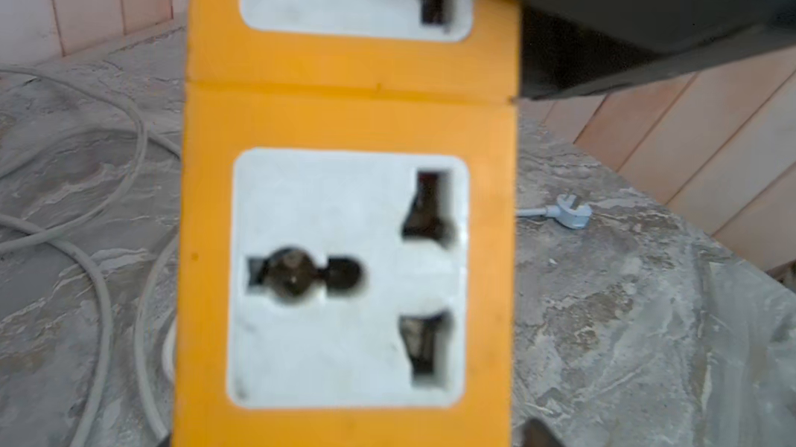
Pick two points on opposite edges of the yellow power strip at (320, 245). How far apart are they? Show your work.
True span: about 4.8 cm
Edges: (181, 240), (513, 253)
Span in pixels = sqrt((513 - 181)^2 + (253 - 240)^2) = 332 px
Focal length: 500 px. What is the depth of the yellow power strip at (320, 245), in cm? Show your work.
Distance from the camera = focal length * true span / span in pixels = 500 * 4.8 / 332 = 7.2 cm
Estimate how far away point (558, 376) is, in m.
0.39
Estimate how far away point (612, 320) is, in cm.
44.2
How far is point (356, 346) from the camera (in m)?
0.07
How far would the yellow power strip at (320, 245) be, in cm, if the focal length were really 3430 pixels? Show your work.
Distance from the camera = focal length * true span / span in pixels = 3430 * 4.8 / 332 = 49.6 cm
